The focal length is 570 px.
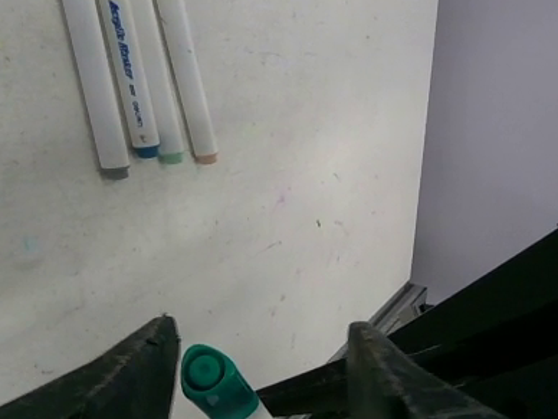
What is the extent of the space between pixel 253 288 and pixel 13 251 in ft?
0.657

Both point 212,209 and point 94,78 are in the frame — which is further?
point 212,209

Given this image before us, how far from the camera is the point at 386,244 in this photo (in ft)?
2.116

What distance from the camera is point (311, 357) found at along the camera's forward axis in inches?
20.44

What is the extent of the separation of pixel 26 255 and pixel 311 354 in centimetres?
33.2

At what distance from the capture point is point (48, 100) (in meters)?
0.238

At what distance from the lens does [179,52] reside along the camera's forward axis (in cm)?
28.9

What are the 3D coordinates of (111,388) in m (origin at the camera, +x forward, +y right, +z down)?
(0.093, -0.028, 0.030)

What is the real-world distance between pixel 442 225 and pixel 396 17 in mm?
313

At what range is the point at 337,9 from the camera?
1.463 feet

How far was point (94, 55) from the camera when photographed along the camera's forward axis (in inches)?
9.66

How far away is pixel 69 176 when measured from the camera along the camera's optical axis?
25.4 centimetres

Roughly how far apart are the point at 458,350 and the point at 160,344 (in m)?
0.097

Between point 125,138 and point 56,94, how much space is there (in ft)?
0.141

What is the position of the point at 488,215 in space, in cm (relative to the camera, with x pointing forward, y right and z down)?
(73.2, 27.1, 0.8)

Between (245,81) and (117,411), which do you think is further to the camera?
(245,81)

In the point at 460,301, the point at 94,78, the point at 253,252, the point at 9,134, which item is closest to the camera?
the point at 460,301

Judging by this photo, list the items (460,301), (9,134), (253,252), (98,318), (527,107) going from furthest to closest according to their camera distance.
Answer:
1. (527,107)
2. (253,252)
3. (98,318)
4. (9,134)
5. (460,301)

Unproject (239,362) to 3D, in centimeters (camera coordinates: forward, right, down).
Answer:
(40.7, -2.9, 11.2)

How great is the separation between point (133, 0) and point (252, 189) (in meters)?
0.156

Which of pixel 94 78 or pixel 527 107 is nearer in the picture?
pixel 94 78

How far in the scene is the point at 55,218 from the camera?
9.82 inches

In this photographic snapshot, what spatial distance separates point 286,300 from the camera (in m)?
0.457
